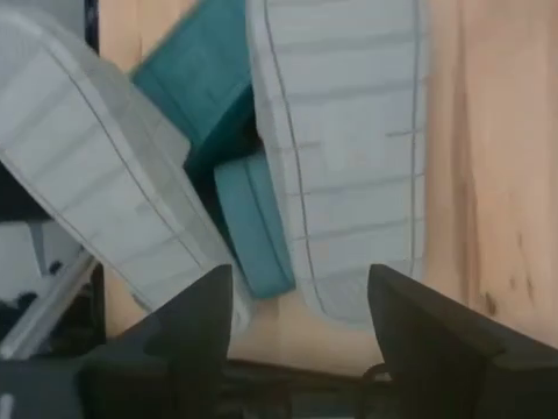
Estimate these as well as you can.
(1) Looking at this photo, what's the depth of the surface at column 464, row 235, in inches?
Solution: 9.7 inches
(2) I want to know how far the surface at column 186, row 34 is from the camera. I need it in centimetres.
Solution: 26.9 centimetres
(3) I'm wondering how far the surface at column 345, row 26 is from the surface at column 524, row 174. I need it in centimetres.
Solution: 14.4 centimetres
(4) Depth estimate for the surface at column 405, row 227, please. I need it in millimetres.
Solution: 215 millimetres
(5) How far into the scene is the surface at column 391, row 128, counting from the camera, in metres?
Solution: 0.203 metres
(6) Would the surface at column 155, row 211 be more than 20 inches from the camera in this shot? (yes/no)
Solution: no
